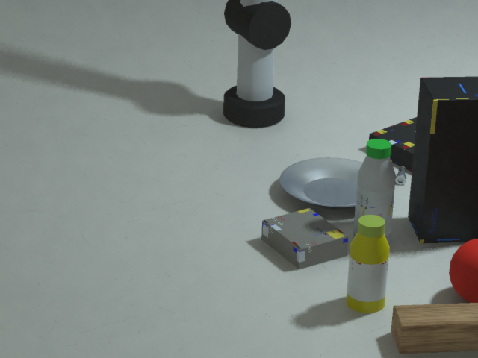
camera depth of the bottle at pixel column 368, row 266 (m) ... 1.7
far object the spot at pixel column 473, row 146 vs the spot at pixel column 282, row 32 ... spot at pixel column 282, row 32
the bolt at pixel column 401, row 176 z distance from camera (m) ... 2.0
the box at pixel column 304, row 238 observed depth (m) ... 1.8
distance from the bolt at pixel column 401, row 176 to the bottle at pixel column 368, row 266 (m) ... 0.3
measured depth of the spot at pixel column 282, row 109 (m) ... 2.2
distance from camera to the spot at pixel column 365, row 267 (m) ... 1.7
